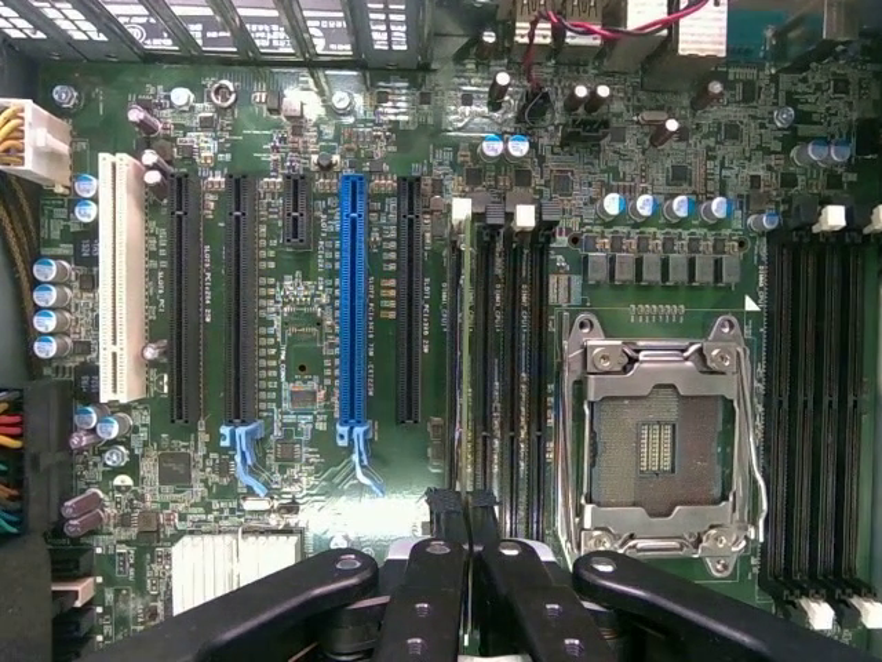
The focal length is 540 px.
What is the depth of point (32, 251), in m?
0.194
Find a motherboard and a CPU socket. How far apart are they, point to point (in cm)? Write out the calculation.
Motherboard: pixel (350, 293), depth ≈ 19.7 cm
CPU socket: pixel (659, 479), depth ≈ 20.8 cm
Offset across the image ≈ 13.6 cm
Depth offset = 20.8 - 19.7 = 1.1 cm
Distance = √(offset across the image² + depth offset²) = √(13.6² + 1.1²) = 13.6 cm
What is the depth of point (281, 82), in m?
0.200
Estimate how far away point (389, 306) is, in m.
0.204
